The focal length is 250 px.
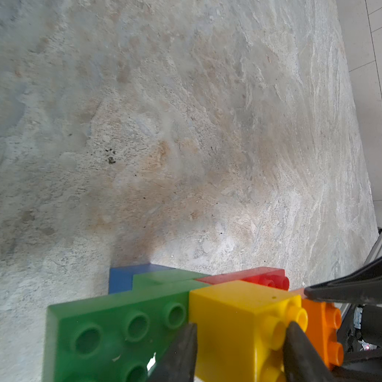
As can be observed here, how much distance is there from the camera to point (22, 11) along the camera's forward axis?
17.2 centimetres

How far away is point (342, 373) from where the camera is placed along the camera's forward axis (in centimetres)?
11.1

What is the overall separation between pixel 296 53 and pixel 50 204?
1.261ft

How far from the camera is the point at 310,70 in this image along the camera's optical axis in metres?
0.393

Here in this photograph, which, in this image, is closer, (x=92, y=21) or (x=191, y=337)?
(x=191, y=337)

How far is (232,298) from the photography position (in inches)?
3.56

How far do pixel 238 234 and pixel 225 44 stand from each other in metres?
0.198

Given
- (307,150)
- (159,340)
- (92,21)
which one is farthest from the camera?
(307,150)

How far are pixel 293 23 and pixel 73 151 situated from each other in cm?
38.2

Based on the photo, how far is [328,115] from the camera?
0.426 metres

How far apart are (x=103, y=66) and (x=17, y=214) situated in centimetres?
10.8

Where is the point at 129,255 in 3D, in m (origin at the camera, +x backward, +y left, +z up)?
(-0.193, 0.042, -0.044)

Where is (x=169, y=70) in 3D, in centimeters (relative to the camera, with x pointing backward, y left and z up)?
(-22.8, 1.7, 10.1)

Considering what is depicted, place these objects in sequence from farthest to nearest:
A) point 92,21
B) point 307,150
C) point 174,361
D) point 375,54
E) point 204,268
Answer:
point 375,54 → point 307,150 → point 204,268 → point 92,21 → point 174,361

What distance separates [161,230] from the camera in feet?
0.688

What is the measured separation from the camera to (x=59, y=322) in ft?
0.265

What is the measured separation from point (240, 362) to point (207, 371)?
17mm

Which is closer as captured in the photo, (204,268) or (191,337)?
(191,337)

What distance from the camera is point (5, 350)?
15.3 cm

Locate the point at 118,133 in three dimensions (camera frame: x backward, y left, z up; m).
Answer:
(-0.197, 0.051, 0.040)

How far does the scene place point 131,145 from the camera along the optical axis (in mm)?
202

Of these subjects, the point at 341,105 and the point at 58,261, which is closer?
the point at 58,261

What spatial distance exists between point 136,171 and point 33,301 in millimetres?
95
